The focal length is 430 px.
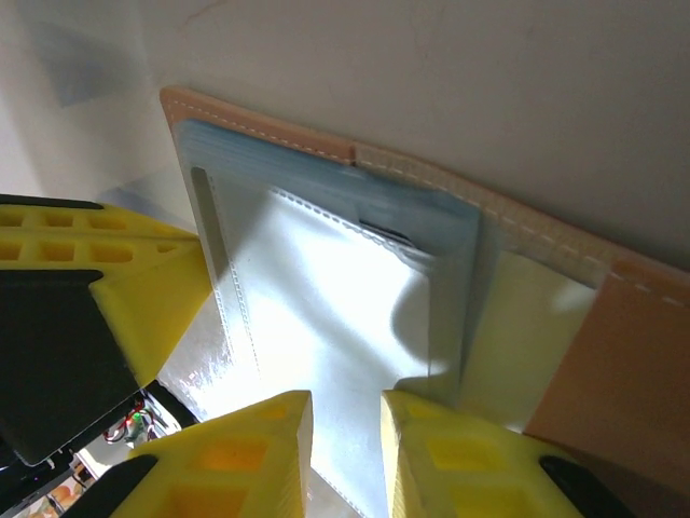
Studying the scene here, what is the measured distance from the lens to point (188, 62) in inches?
3.77

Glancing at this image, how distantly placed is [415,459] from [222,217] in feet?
0.237

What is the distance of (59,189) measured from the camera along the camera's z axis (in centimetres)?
22.5

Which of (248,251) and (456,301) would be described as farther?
(248,251)

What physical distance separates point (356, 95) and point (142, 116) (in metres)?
0.081

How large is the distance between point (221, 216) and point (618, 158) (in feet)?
0.279

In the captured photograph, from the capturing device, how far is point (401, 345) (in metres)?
0.084

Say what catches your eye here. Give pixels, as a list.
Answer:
- clear sleeve (325,291)

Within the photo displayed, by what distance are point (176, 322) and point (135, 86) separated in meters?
0.067

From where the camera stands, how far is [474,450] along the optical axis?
71 millimetres

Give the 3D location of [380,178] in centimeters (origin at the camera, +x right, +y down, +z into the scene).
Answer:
(0.6, -1.4, 7.3)

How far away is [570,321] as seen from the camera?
63 mm

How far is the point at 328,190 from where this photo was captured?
0.077 m

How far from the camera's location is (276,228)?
0.305 feet

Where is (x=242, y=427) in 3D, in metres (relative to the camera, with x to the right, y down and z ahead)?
(-0.017, 0.029, 0.072)

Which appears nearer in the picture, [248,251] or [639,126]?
[639,126]

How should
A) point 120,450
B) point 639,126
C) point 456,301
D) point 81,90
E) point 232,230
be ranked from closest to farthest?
point 639,126
point 456,301
point 232,230
point 81,90
point 120,450

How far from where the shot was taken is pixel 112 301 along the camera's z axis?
9.9 centimetres
